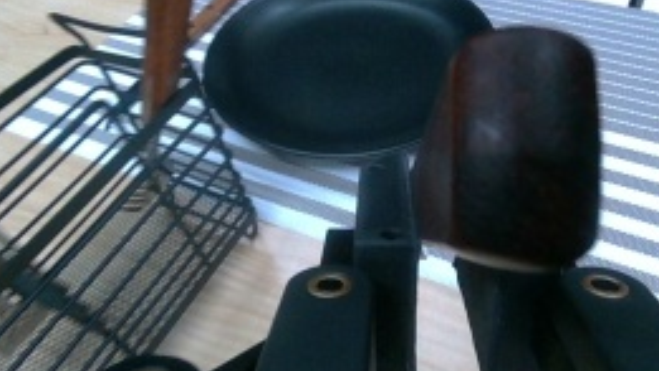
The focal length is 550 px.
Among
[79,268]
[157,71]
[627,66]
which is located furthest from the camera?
[627,66]

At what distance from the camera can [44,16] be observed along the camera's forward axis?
1.719 feet

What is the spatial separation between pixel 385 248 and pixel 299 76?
34.4cm

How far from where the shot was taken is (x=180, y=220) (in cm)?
25.8

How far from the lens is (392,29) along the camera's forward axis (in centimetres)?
43.3

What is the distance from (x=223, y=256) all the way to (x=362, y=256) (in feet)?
0.83

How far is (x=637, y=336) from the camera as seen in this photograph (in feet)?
0.20

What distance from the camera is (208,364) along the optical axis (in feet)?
0.95

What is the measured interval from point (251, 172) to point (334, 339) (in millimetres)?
312

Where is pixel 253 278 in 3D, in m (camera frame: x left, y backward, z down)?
(0.042, -0.320, 0.053)

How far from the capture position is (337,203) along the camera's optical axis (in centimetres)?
34.5

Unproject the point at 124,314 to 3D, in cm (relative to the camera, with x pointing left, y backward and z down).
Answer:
(10.8, -30.5, 6.9)

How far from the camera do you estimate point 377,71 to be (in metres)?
0.41

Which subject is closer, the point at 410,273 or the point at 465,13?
the point at 410,273

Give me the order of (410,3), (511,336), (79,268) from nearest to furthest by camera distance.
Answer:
(511,336), (79,268), (410,3)

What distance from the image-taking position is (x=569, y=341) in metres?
0.07

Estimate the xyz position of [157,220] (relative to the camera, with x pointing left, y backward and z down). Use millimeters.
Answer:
(105, -352, 22)

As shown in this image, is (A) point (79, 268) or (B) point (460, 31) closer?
(A) point (79, 268)

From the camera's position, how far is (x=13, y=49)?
1.625 ft

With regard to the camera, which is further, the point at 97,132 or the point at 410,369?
the point at 97,132

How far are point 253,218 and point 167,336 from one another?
78 millimetres

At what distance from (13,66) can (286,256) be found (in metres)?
0.32
